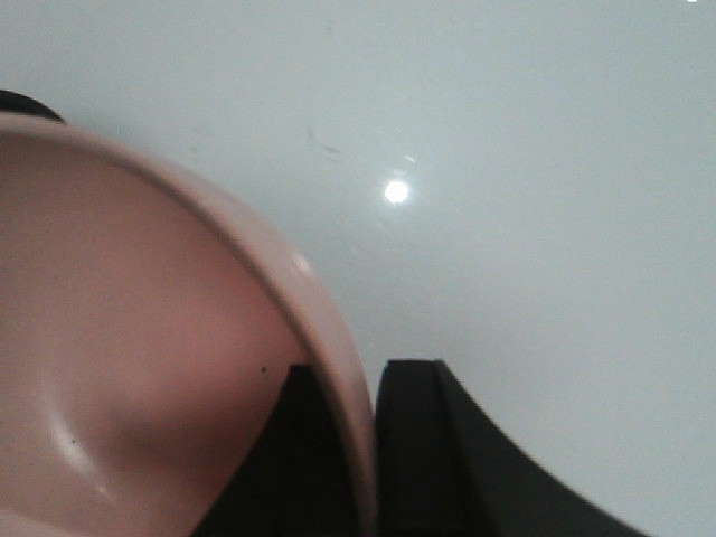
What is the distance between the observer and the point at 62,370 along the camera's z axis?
0.477ft

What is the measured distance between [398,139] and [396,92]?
0.106 feet

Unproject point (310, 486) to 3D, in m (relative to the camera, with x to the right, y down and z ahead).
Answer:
(-0.007, 0.032, 0.077)

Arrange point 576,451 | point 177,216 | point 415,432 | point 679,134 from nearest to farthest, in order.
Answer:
1. point 415,432
2. point 177,216
3. point 576,451
4. point 679,134

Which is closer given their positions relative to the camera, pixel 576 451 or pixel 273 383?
pixel 273 383

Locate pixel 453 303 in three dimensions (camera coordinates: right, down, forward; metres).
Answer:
(0.048, 0.025, 0.287)

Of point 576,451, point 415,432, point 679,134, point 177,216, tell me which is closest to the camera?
point 415,432

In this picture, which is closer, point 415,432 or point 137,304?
point 415,432

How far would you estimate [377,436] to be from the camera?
0.10m

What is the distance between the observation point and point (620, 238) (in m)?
0.29

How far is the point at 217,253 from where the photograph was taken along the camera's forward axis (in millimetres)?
138

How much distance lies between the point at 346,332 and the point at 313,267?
57mm

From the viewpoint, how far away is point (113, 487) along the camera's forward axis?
145 mm

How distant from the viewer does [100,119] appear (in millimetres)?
343

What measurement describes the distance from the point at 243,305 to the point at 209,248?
17 millimetres

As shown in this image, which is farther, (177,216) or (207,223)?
(207,223)

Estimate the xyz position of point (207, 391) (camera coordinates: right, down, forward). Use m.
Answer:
(-0.040, 0.035, 0.144)

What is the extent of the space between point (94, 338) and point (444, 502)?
4.21 inches

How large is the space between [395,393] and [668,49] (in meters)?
0.33

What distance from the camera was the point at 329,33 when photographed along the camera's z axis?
13.79 inches

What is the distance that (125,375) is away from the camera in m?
0.15

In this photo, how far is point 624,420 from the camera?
26.0cm
